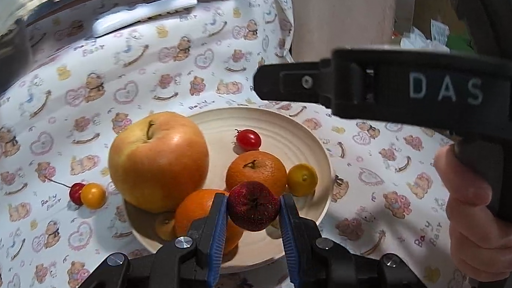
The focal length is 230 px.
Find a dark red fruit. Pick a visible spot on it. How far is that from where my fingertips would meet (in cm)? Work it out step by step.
Where the fingertips would meet: pixel (249, 200), depth: about 13.1 cm
Dark red fruit: pixel (253, 207), depth: about 11.1 cm
Forward = object depth - fingertip depth = 11.1 - 13.1 = -2.0 cm
Right of the fingertips: about 0.2 cm
Down from the fingertips: about -0.1 cm
Distance = sqrt(forward^2 + right^2 + down^2) = sqrt((-2.0)^2 + 0.2^2 + (-0.1)^2) = 2.0 cm
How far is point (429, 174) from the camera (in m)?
0.214
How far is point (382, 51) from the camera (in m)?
0.048
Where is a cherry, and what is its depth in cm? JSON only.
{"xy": [75, 192], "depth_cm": 19.2}
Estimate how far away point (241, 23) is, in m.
0.338
